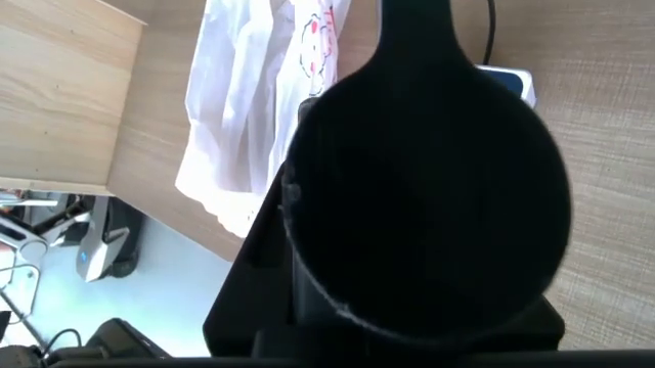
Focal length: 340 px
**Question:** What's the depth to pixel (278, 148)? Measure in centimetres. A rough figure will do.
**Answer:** It's 35 cm away.

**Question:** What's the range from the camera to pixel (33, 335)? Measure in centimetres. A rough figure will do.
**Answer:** 210 cm from the camera.

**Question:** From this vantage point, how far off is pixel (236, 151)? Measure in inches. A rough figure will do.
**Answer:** It's 18 in away.

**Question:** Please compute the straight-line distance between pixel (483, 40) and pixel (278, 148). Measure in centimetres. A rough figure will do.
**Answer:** roughly 22 cm

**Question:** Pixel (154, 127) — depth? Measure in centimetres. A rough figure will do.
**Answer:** Maybe 57 cm.

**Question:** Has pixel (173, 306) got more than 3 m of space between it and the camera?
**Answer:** No

